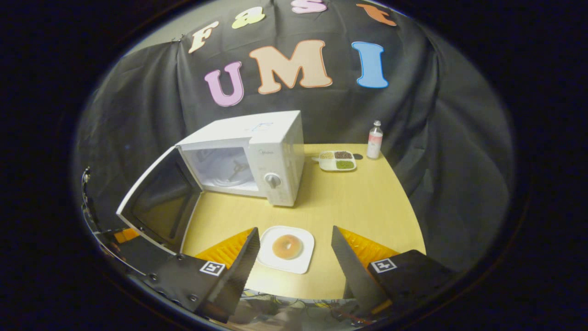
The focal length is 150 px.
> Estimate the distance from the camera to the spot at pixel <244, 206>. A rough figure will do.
Around 48 centimeters
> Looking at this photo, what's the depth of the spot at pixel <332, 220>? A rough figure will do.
Around 40 centimeters
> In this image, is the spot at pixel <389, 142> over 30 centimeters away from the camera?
Yes
